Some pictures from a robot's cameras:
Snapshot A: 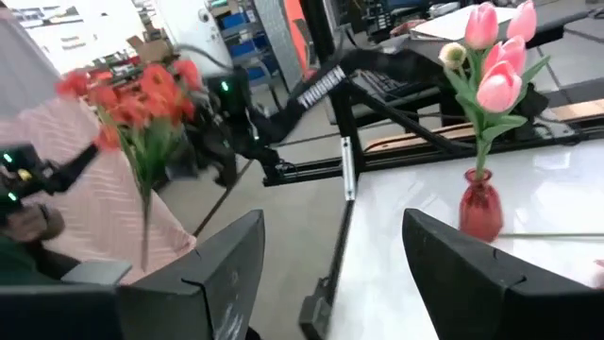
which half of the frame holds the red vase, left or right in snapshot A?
right
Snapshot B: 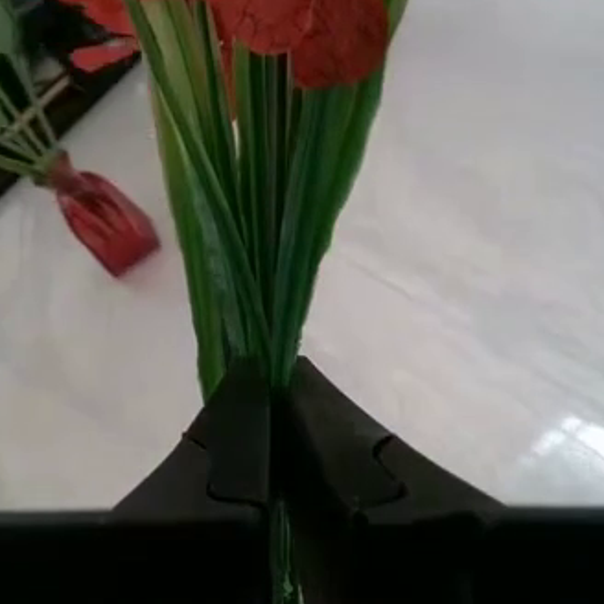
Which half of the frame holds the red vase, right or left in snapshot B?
left
